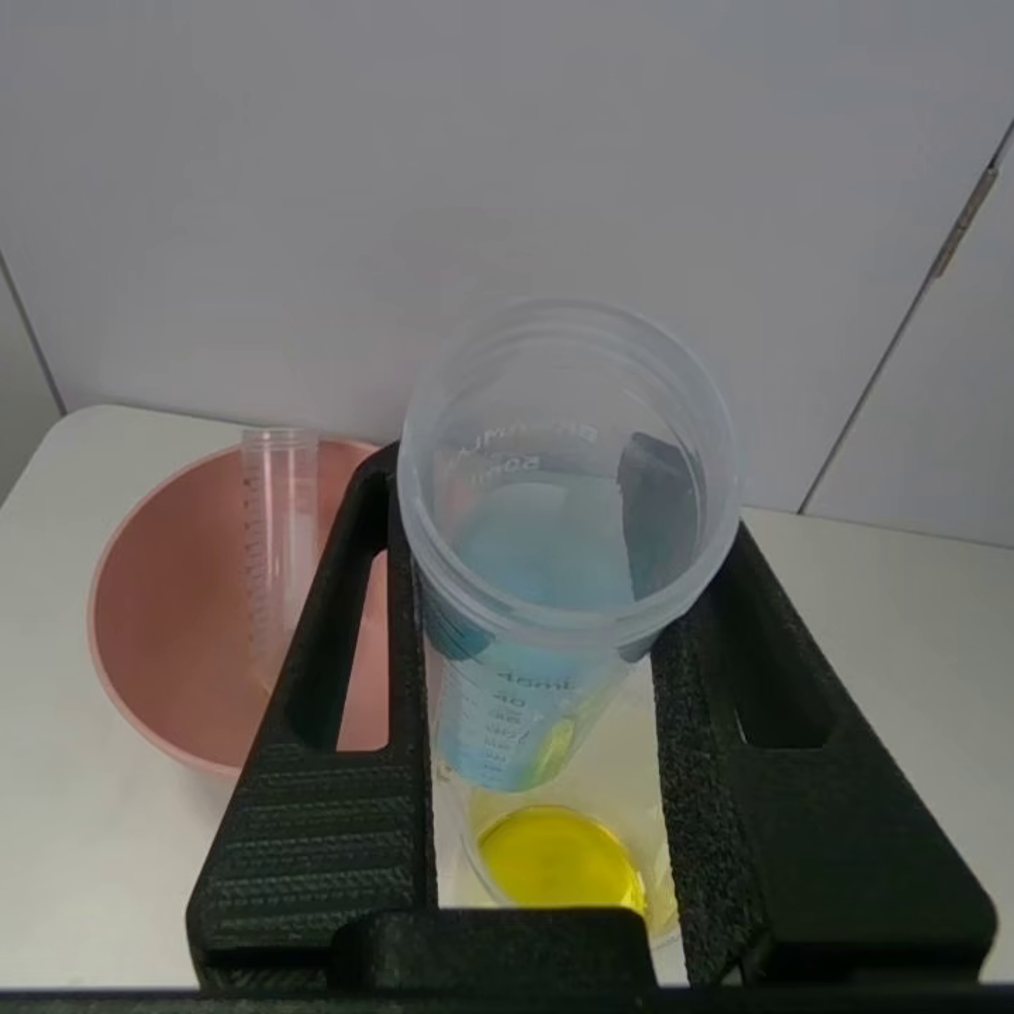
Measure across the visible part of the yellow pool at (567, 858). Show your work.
Actual span ≈ 6.1 cm
Opposite edges: (480, 852), (634, 864)
Span in the image = √((634 − 480)² + (864 − 852)²) = 154 px
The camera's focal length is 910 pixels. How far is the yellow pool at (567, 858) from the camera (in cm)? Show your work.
Distance from the camera = focal length × actual span ÷ span in the image = 910 × 6.1 ÷ 154 = 36.0 cm
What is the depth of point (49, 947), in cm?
33.6
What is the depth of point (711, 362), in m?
0.404
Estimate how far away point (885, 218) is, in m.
0.334
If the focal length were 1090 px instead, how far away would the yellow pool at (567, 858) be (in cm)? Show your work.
Distance from the camera = focal length × actual span ÷ span in the image = 1090 × 6.1 ÷ 154 = 43.2 cm
